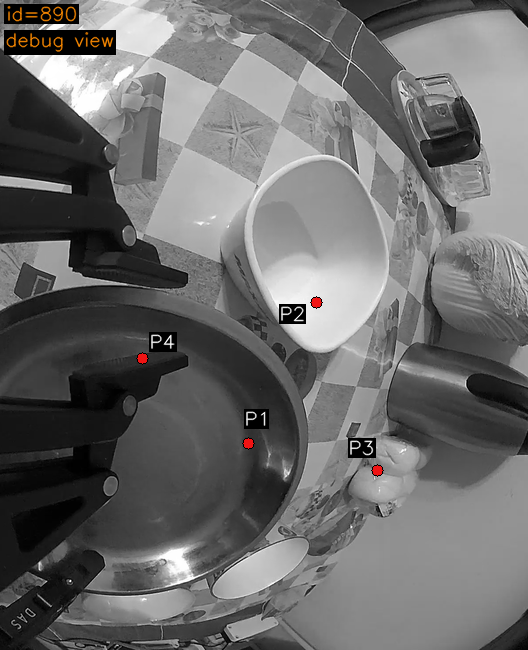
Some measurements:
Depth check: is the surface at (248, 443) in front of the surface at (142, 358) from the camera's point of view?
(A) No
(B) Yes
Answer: A
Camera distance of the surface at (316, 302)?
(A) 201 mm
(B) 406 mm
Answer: A
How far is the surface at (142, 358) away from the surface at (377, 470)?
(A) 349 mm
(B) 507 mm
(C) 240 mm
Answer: A
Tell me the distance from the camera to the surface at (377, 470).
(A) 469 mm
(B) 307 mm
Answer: B
